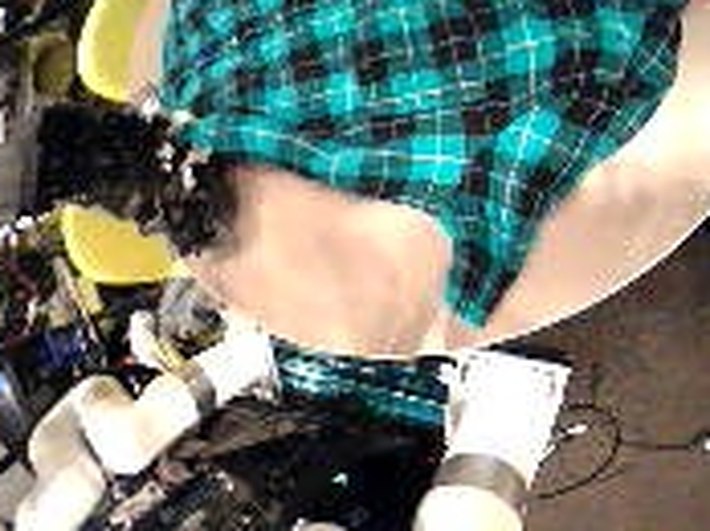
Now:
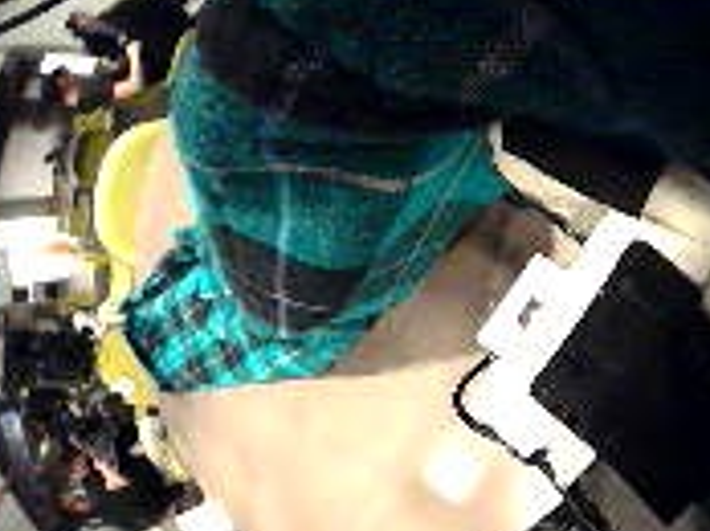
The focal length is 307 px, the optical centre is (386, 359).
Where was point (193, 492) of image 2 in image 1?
hidden
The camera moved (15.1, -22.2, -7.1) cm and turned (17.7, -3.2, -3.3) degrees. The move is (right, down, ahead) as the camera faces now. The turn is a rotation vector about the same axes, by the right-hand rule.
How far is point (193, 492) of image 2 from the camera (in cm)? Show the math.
In image 1: hidden, so can't triangulate
Depth: about 145.2 cm
